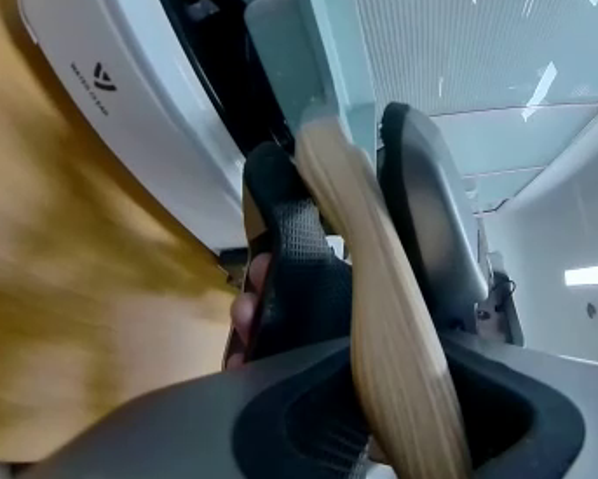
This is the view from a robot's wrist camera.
[INFO] the surface at column 595, row 286 depth estimate: 1.64 m.
[INFO] the surface at column 154, row 122 observed depth: 0.12 m.
[INFO] camera proximity the surface at column 190, row 213 vs the surface at column 567, row 290: The surface at column 190, row 213.
[INFO] line length the surface at column 595, row 286 to the surface at column 581, row 169: 1.34 m.
[INFO] the surface at column 532, row 319 to the surface at column 154, row 122 dist: 4.62 m.
[INFO] the surface at column 532, row 319 or the surface at column 581, row 169 nearer camera: The surface at column 581, row 169.
[INFO] line length the surface at column 190, row 213 to the surface at column 237, row 232: 0.03 m.
